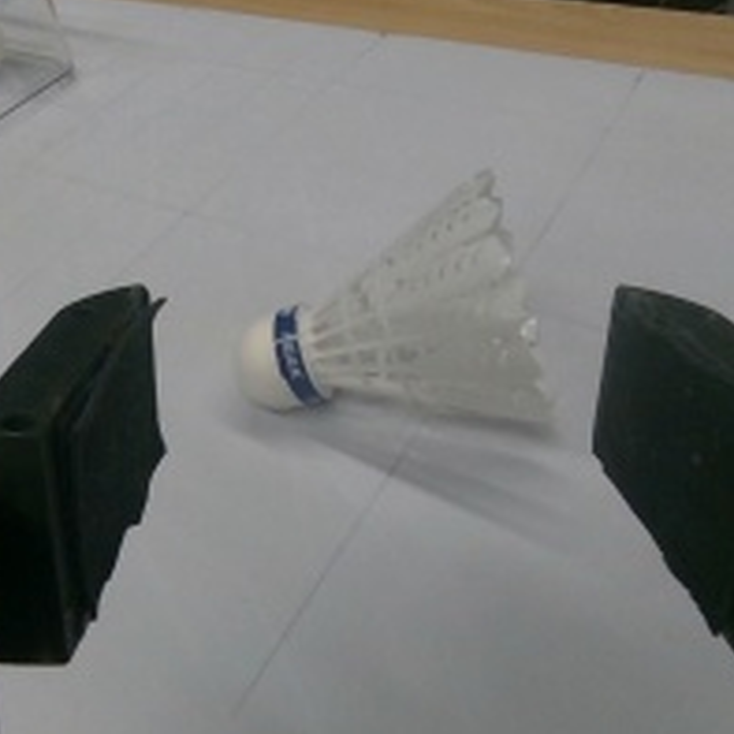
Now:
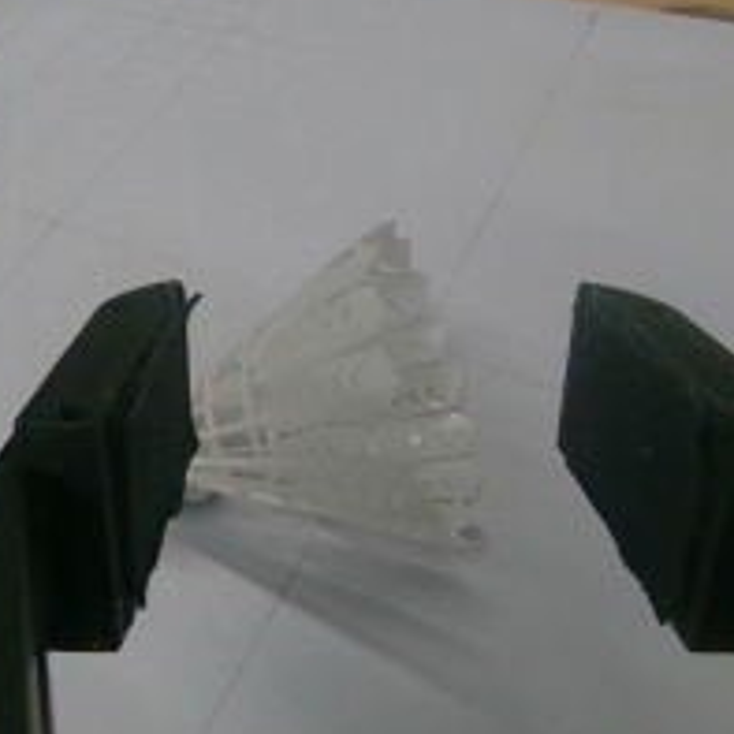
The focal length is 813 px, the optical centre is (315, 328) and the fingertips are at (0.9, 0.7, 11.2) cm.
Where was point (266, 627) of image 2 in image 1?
[378, 497]
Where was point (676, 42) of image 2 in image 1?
[710, 96]
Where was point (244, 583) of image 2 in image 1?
[357, 464]
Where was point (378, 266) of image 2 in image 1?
[478, 201]
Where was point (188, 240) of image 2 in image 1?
[301, 226]
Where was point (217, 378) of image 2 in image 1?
[337, 301]
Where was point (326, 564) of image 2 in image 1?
[428, 453]
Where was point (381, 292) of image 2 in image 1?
[478, 229]
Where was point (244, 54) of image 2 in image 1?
[344, 97]
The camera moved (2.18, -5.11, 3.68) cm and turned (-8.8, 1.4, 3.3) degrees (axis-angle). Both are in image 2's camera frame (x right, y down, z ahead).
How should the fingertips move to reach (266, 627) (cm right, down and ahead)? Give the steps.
Match in image 1: (378, 497)
Lens distortion: small
With the camera's turn undone = (378, 497) rotated by (8.8, -1.4, -3.3) degrees = (363, 366)
Parallax in y = 366 - 627 = -261 px
Pixels from centre = 366 - 328 = 38 px
Depth = (focal length * move down - pixels from centre * move ahead) / parallax = (813 * (-5.11) - 38 * 3.68) / (-261) = (-4154.43 - 139.84) / (-261) = -4294.27 / (-261) = 16.5 cm
Right of the camera = (x - centre x) * depth / focal length = (266 - 315) * 16.5 / 813 = -1.0 cm
Down from the camera = (y - centre y) * depth / focal length = (627 - 328) * 16.5 / 813 = 6.1 cm
From the fingertips = (right, down, depth) - fingertips = (-1.0, 6.1, 16.5) - (0.9, 0.7, 11.2) = (-1.9, 5.4, 5.3) cm
Would closing now pinch that exact spot? no
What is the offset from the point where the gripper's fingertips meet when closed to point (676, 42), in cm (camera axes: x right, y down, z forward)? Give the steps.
Match in image 1: (710, 96)
Lens distortion: small
With the camera's turn undone = (710, 96) rotated by (8.8, -1.4, -3.3) degrees = (690, -66)
Parallax in y = -66 - 42 = -108 px
Pixels from centre = -66 - 328 = -394 px
Depth = (focal length * move down - pixels from centre * move ahead) / parallax = (813 * (-5.11) - (-394) * 3.68) / (-108) = (-4154.43 - (-1449.92)) / (-108) = -2704.51 / (-108) = 25.0 cm
Right of the camera = (x - centre x) * depth / focal length = (676 - 315) * 25.0 / 813 = 11.1 cm
Down from the camera = (y - centre y) * depth / focal length = (42 - 328) * 25.0 / 813 = -8.8 cm
From the fingertips = (right, down, depth) - fingertips = (11.1, -8.8, 25.0) - (0.9, 0.7, 11.2) = (10.2, -9.5, 13.8) cm
Would closing now pinch that exact spot? no
